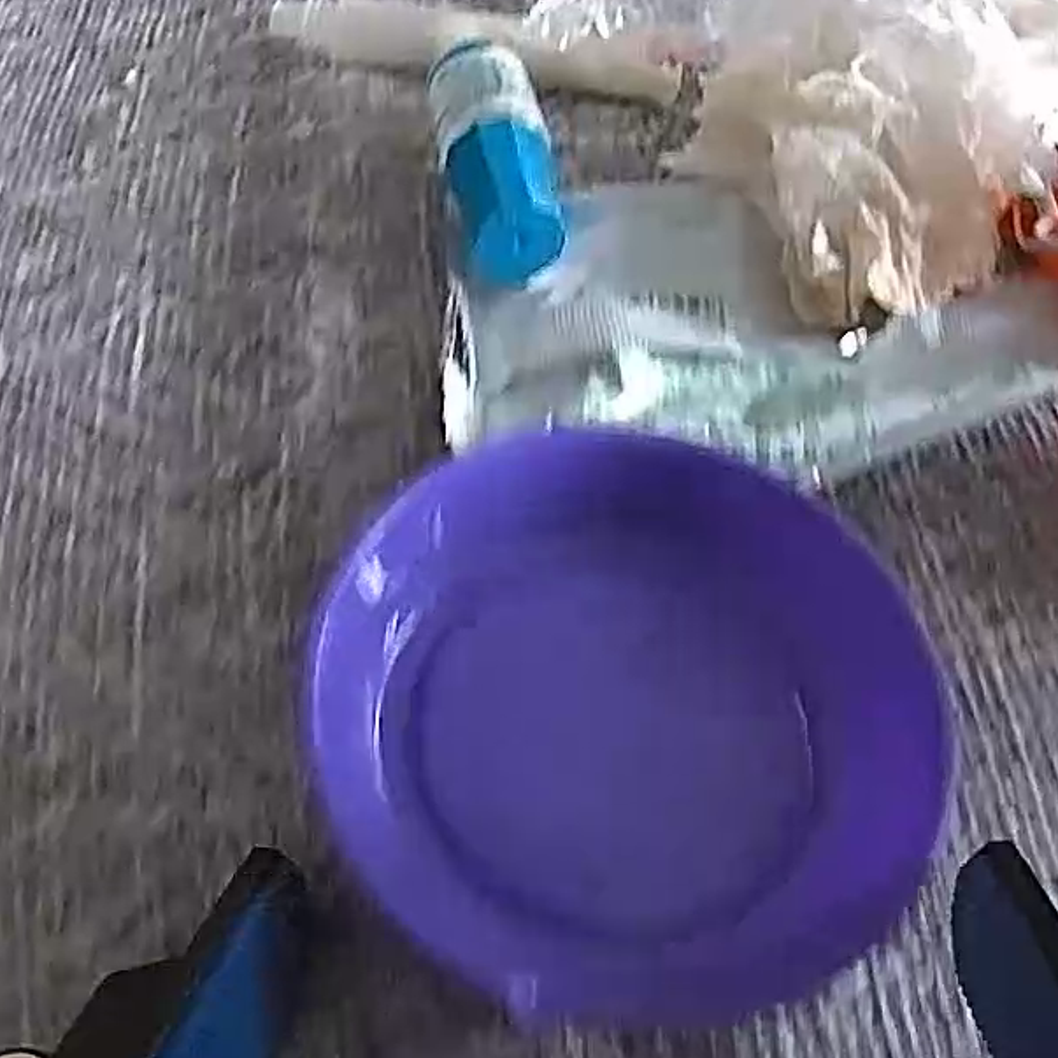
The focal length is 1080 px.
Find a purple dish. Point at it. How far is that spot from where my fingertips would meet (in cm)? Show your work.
Where the fingertips would meet: pixel (640, 864), depth: about 13.1 cm
Purple dish: pixel (621, 709), depth: about 13.4 cm
Forward = object depth - fingertip depth = 13.4 - 13.1 = 0.3 cm
Right of the fingertips: about -0.2 cm
Down from the fingertips: about -1.9 cm
Total distance = sqrt(forward^2 + right^2 + down^2) = sqrt(0.3^2 + (-0.2)^2 + (-1.9)^2) = 1.9 cm
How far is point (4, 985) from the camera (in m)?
0.107
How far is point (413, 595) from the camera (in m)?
0.129
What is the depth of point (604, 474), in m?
0.141
